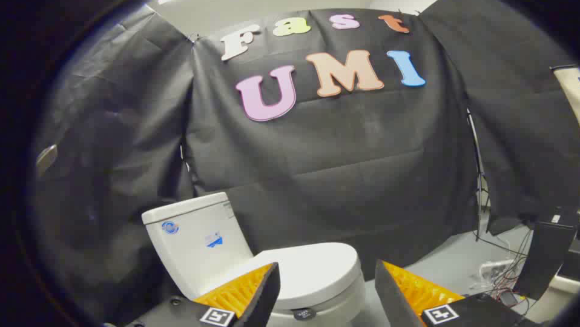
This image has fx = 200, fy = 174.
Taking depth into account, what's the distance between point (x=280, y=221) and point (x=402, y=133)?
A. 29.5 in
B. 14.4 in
A
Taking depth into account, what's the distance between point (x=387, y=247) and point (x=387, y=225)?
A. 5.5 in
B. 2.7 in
A
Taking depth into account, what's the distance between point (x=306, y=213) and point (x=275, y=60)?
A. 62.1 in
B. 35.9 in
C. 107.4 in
B
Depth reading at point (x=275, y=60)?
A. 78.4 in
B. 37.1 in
B
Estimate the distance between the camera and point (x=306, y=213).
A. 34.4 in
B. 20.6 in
A
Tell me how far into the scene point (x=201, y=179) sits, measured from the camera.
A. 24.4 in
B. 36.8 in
B
